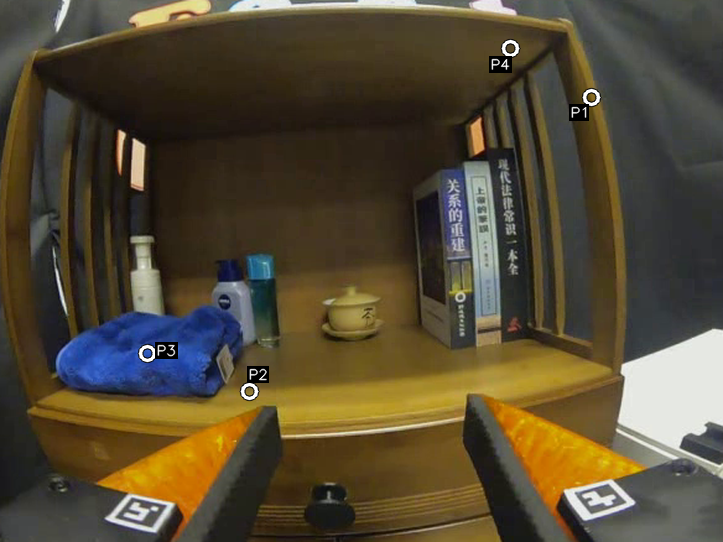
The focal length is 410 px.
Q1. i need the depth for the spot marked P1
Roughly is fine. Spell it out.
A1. Thirty centimetres.

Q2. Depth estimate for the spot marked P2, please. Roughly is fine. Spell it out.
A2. Thirty-seven centimetres.

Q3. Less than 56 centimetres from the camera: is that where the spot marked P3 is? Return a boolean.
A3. True

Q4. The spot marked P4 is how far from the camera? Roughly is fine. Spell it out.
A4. Thirty-four centimetres.

